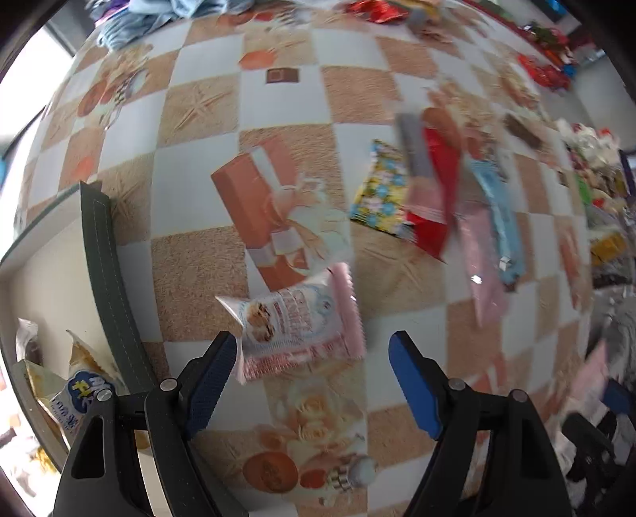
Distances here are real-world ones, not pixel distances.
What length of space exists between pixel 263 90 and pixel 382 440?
0.885 feet

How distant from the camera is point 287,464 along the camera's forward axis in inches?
5.34

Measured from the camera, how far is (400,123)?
13.7 centimetres

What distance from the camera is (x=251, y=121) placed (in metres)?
0.138

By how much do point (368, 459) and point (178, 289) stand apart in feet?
0.596

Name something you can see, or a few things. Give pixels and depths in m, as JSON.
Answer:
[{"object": "pink cranberry packet", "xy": [300, 326], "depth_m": 0.121}, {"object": "counter", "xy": [199, 271], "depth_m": 0.133}, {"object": "grey-rimmed box", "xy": [105, 271], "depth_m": 0.109}]

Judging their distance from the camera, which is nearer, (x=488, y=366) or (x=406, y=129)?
(x=406, y=129)

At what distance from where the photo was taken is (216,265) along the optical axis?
13.5 centimetres

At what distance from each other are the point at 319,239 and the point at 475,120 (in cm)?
19.3

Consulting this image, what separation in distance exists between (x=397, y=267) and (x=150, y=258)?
156 millimetres

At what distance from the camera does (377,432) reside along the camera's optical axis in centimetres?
14.3

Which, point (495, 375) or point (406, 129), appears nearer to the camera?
point (406, 129)

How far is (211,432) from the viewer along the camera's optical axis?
13.1 cm

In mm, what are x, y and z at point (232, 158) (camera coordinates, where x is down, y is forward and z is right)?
(-71, 136, -51)

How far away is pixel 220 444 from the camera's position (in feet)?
0.429

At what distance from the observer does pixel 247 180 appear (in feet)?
0.451

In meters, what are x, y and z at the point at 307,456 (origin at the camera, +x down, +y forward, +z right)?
(0.132, 0.137, -0.004)

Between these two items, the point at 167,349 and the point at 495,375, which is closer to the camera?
the point at 167,349
